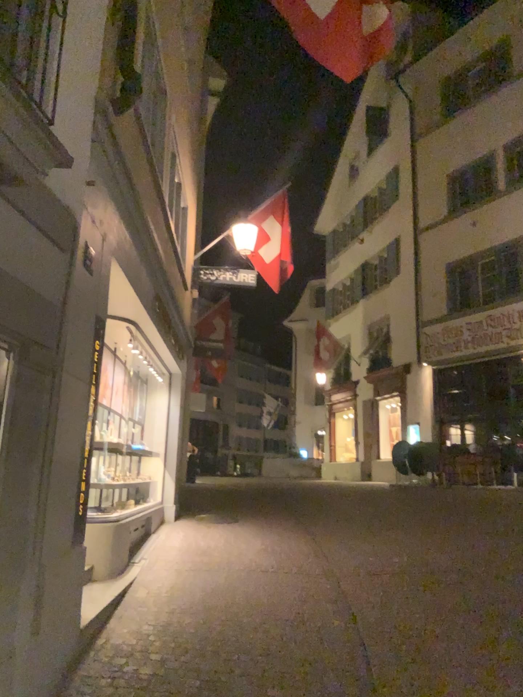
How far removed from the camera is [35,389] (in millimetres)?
2852

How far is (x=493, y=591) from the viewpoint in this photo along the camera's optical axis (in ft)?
16.1

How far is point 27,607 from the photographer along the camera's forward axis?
2787 mm

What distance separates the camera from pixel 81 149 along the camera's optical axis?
10.8 ft

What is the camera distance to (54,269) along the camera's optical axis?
2998 millimetres

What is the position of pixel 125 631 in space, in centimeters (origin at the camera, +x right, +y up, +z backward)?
(-92, -197, -395)

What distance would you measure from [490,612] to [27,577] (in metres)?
3.47

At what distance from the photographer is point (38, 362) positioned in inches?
113

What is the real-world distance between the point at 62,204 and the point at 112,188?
1.18 metres

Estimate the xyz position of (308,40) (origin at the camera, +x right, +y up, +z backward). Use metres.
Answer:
(0.31, 1.99, -3.86)

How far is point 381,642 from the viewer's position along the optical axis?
4000 mm

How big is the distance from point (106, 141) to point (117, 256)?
97 centimetres

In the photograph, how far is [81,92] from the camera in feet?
10.6

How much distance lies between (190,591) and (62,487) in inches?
83.8

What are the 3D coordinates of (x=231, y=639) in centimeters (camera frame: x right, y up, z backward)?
(-19, -201, -391)

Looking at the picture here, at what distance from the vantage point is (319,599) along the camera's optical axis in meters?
4.78
